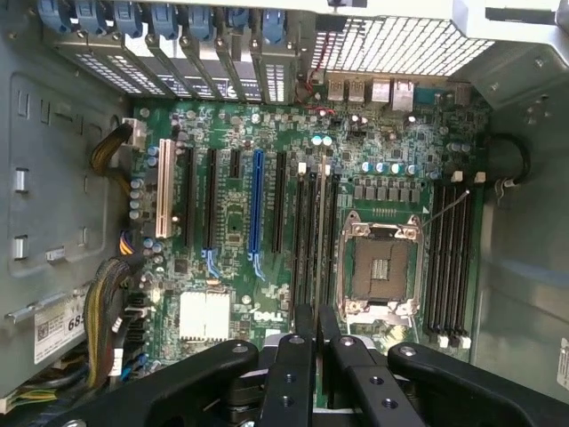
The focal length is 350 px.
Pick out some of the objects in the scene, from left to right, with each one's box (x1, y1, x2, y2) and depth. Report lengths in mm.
1. black cable: [21, 363, 88, 390], 255 mm
2. power cable bundle: [90, 123, 133, 194], 245 mm
3. green motherboard: [131, 88, 490, 364], 316 mm
4. beige expansion slot: [156, 140, 176, 238], 298 mm
5. black memory slot: [181, 148, 196, 247], 306 mm
6. black memory slot: [204, 149, 218, 249], 306 mm
7. black memory slot: [229, 149, 241, 179], 306 mm
8. blue expansion slot: [248, 149, 265, 281], 308 mm
9. black memory slot: [272, 152, 286, 254], 312 mm
10. black memory slot: [290, 176, 305, 311], 315 mm
11. black memory slot: [322, 174, 340, 304], 307 mm
12. black expansion slot: [424, 184, 474, 345], 318 mm
13. black memory slot: [424, 185, 445, 333], 315 mm
14. black memory slot: [445, 203, 466, 334], 317 mm
15. black memory slot: [457, 191, 476, 334], 315 mm
16. black cable: [486, 133, 532, 185], 269 mm

